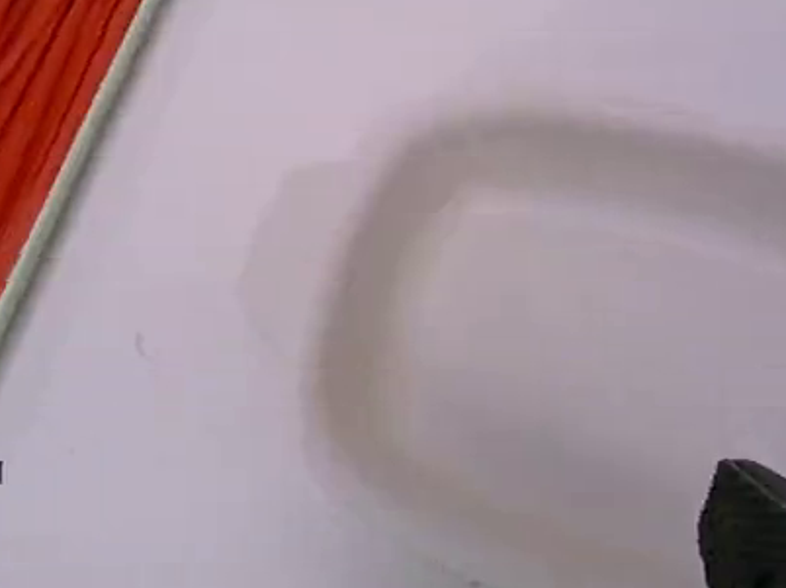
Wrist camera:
Question: Must the jaws be moved left so they line up with the white dish near (583, 307)? Return a boolean.
Answer: False

Question: How far is the white dish near (583, 307) beyond where the jaws currently end, along the gripper axis (inches)? A rough figure will do. Digits only.
Answer: 6

